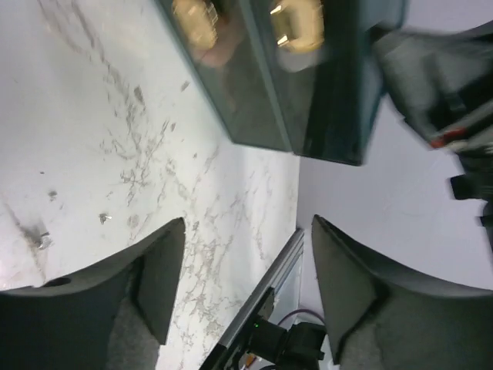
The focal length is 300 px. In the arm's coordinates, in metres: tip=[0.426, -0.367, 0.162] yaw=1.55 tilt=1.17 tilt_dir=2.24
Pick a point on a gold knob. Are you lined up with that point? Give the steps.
Gold knob: pixel (296, 18)
Spot straight below the gripper: (80, 190)
Offset right in the picture ~ 0.064 m
Offset up in the picture ~ 0.106 m
Picture right, in the arm's axes = (cos(yaw), sin(yaw)) = (cos(1.55), sin(1.55)) = (0.021, 1.000)
Picture up, in the arm's axes = (-sin(yaw), cos(yaw)) = (-1.000, 0.021)
Move = offset right * picture right + offset up * picture up = 0.064 * (0.021, 1.000) + 0.106 * (-1.000, 0.021) = (-0.105, 0.066) m
Target = tip + move = (0.426, -0.367) + (-0.105, 0.066) = (0.321, -0.301) m
Length of the move = sqrt((-0.105)**2 + 0.066**2) = 0.124 m
Lined up (within 0.02 m)? 0.124 >= 0.02, so no
